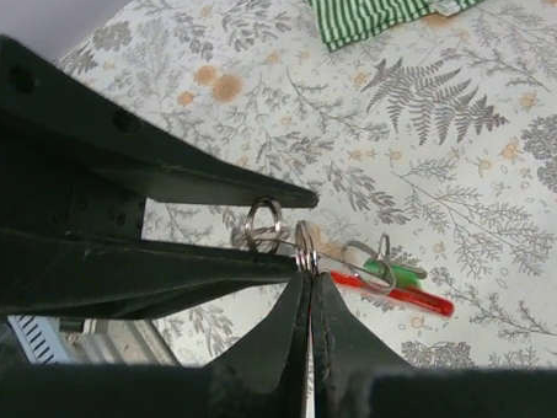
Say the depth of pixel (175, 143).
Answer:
Its depth is about 16.7cm.
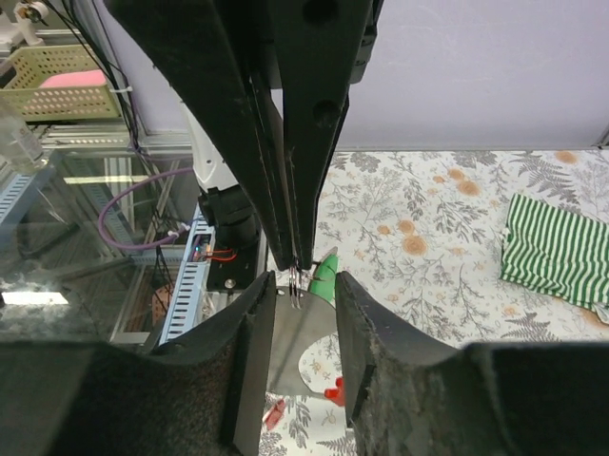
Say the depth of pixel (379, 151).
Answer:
Its depth is about 75.4cm.
